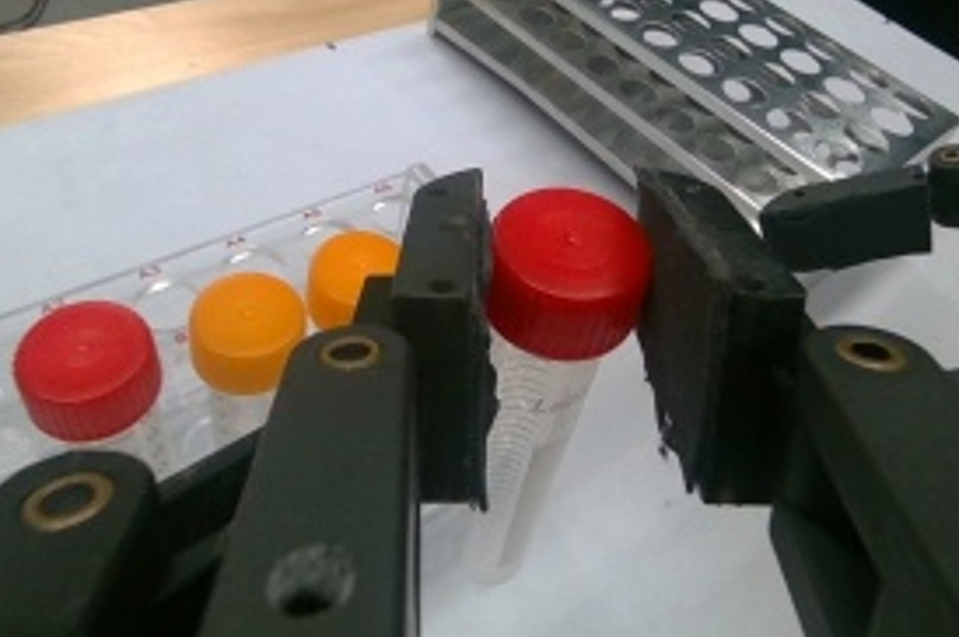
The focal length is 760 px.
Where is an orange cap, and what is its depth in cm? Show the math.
Location: (250, 320)
Endpoints: (248, 274), (248, 393)
Apparent size = 393 - 274 = 119 px
Actual size ≈ 2.2 cm
Depth = focal length × actual size / apparent size = 760 × 2.2 / 119 = 14.1 cm
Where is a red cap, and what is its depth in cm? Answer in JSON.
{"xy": [572, 260], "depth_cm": 9.9}
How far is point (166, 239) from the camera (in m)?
0.301
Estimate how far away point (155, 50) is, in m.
0.417
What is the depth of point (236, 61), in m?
0.423
